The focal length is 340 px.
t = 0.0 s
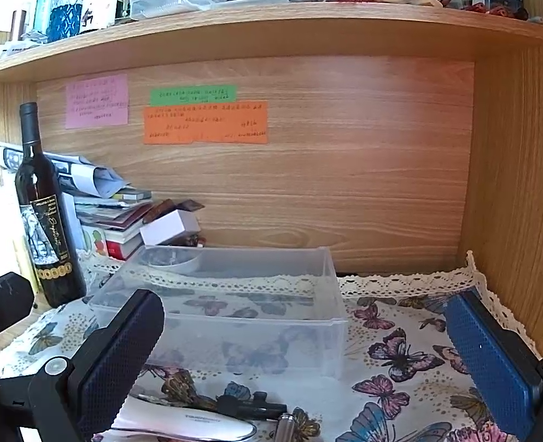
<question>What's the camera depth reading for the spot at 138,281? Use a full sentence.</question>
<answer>From where the picture was taken, the spot at 138,281 is about 17.3 inches away.</answer>
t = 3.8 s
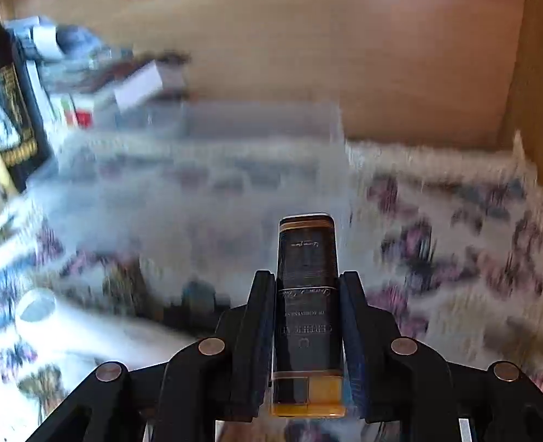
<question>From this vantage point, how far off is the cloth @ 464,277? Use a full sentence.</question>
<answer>In camera coordinates, the cloth @ 464,277 has a depth of 9.0 inches.</answer>
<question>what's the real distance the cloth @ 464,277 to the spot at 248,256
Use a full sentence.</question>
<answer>Taking depth into account, the cloth @ 464,277 and the spot at 248,256 are 6.7 inches apart.</answer>
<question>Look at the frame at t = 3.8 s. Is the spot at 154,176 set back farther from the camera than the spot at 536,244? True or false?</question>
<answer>True</answer>
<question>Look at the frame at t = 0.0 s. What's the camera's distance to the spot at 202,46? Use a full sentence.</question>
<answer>The camera's distance to the spot at 202,46 comes out to 13.6 inches.</answer>
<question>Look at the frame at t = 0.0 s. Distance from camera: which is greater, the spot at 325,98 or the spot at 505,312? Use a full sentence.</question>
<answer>Looking at the spot at 325,98 and the spot at 505,312, the one further back is the spot at 325,98.</answer>
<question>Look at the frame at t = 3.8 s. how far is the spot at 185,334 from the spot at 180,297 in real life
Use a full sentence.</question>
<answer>From the spot at 180,297 to the spot at 185,334 it is 1.6 inches.</answer>
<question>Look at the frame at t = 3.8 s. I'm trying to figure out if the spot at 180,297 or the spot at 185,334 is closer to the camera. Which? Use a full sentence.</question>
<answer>Between the spot at 185,334 and the spot at 180,297, the nearer to the camera turns out to be the spot at 185,334.</answer>
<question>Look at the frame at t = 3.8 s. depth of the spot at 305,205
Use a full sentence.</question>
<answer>The distance between the lens and the spot at 305,205 is 12.2 inches.</answer>
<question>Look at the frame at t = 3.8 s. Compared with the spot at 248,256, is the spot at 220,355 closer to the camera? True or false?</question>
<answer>True</answer>
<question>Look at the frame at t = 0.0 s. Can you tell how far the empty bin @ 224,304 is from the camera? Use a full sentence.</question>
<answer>Relative to the camera, the empty bin @ 224,304 sits at a depth of 17.5 inches.</answer>
